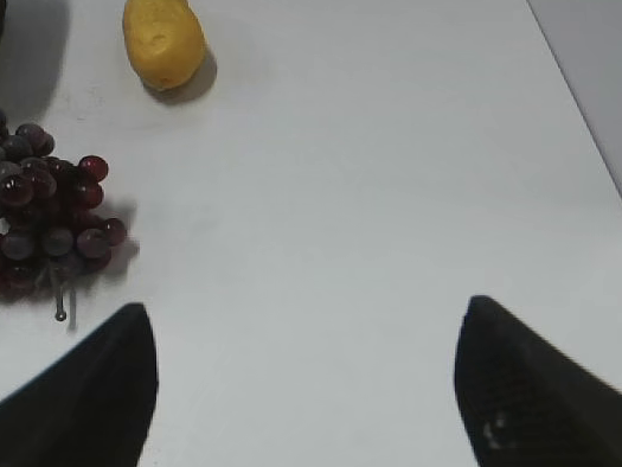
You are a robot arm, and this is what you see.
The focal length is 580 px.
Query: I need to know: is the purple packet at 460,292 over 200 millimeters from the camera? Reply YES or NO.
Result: I don't see a purple packet.
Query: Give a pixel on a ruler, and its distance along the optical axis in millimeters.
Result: I can't tell, because I don't see any ruler.
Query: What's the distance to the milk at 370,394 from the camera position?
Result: I can't see the milk here.
